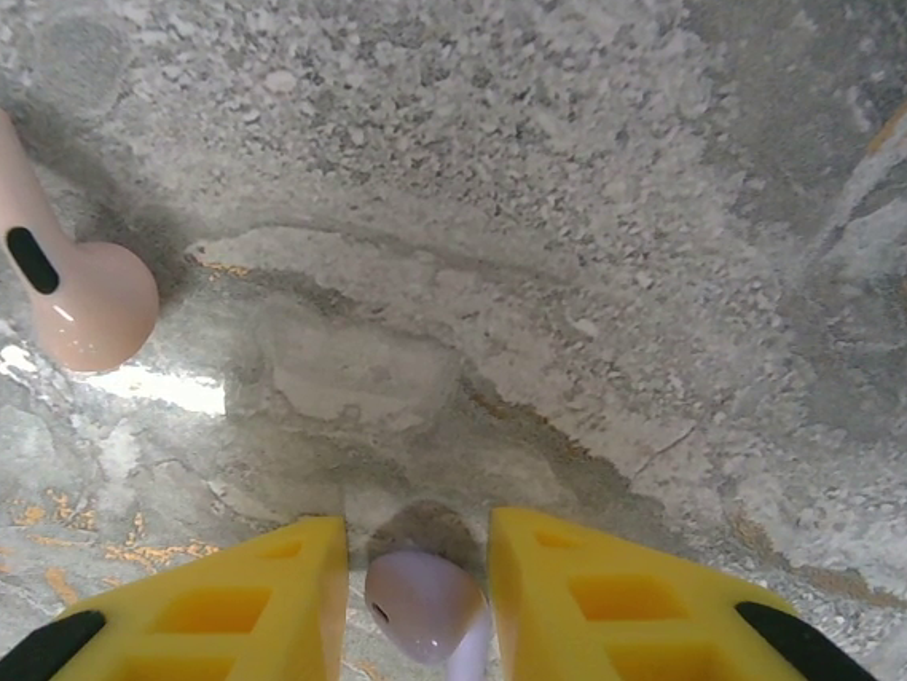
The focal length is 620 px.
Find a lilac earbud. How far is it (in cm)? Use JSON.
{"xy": [423, 603], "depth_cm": 8.8}
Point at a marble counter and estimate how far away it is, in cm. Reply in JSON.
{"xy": [569, 161], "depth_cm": 7.4}
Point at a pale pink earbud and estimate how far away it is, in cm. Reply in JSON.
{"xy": [67, 265], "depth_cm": 6.7}
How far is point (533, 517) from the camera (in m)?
0.086
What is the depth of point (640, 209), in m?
0.076
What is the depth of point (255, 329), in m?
0.083
